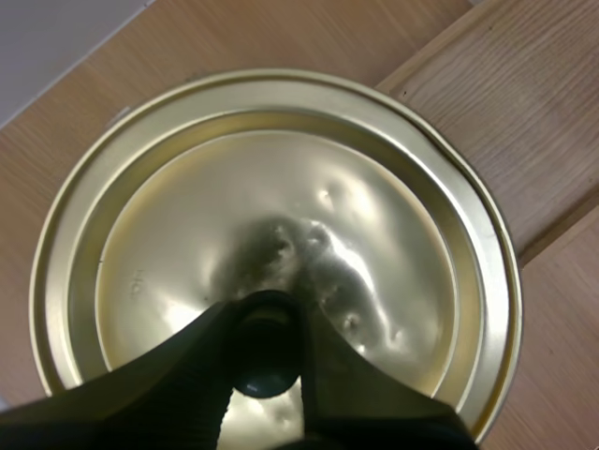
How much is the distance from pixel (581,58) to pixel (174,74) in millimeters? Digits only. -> 286
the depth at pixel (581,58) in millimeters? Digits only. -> 253
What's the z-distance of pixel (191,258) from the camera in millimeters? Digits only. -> 149
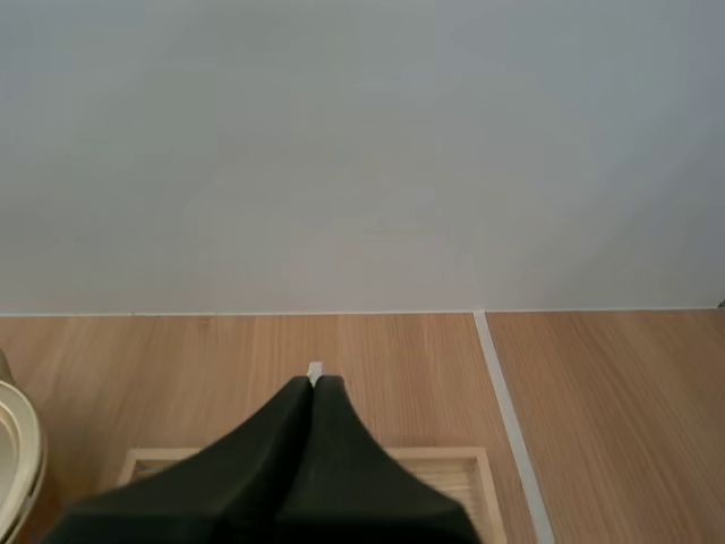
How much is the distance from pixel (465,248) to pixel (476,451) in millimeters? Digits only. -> 167
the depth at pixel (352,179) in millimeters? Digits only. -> 330
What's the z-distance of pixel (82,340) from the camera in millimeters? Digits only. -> 414
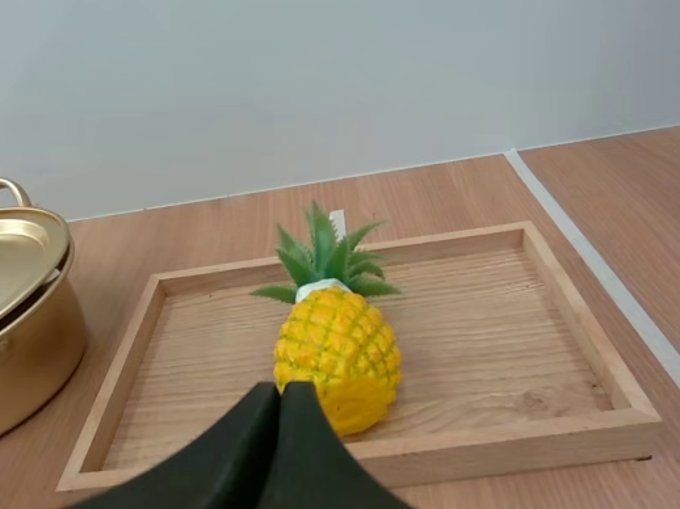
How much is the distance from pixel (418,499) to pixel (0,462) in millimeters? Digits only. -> 222
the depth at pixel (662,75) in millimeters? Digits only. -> 437
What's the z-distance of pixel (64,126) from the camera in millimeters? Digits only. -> 438
